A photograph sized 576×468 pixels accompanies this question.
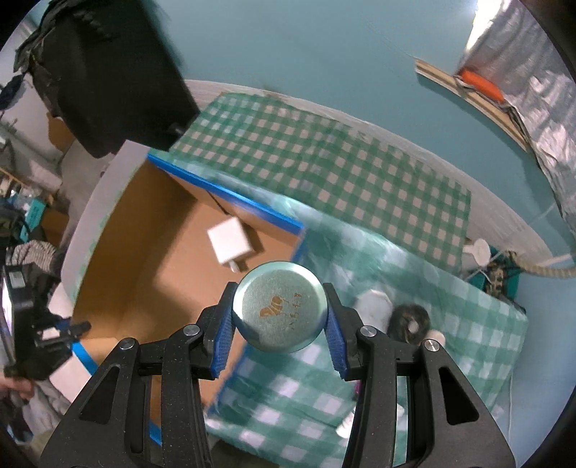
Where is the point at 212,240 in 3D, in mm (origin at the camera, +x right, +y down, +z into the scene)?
(-87, 10, 284)

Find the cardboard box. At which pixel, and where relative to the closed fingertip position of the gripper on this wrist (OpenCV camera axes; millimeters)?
(144,252), offset (-214, -5, 177)

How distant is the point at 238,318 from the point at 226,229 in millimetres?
204

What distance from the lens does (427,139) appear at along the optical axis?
0.571m

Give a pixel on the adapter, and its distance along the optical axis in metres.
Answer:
(230,242), 0.280 metres

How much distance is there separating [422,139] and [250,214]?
68.9 centimetres

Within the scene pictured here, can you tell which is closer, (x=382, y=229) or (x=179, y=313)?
(x=179, y=313)

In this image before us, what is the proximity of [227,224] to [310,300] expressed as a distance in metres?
0.215

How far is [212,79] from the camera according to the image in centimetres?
81.4

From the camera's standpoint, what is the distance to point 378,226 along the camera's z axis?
24.78 inches

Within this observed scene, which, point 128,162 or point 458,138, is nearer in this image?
point 128,162

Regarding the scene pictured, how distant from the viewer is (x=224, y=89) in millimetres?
848

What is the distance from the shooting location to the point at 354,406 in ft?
0.738

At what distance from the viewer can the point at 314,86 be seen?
641mm

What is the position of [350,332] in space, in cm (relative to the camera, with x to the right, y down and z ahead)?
(2.7, 3.7, 7.5)

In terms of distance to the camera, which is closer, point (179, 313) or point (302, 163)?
point (179, 313)

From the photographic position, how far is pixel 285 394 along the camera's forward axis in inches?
9.54

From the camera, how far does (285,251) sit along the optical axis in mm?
296

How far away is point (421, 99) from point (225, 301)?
70.1cm
